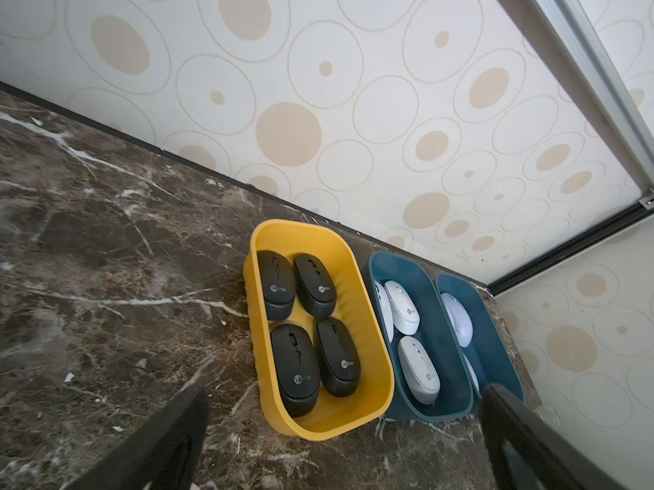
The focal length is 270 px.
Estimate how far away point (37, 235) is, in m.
0.265
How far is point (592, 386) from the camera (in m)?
0.639
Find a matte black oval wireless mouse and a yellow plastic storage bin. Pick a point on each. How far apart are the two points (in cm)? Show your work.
Matte black oval wireless mouse: pixel (316, 291), depth ≈ 38.7 cm
Yellow plastic storage bin: pixel (371, 393), depth ≈ 34.2 cm
Difference in the image plane ≈ 13.3 cm
Depth difference = 38.7 - 34.2 = 4.5 cm
Straight-line distance = √(difference in the image plane² + depth difference²) = √(13.3² + 4.5²) = 14.0 cm
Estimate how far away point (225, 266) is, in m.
0.363
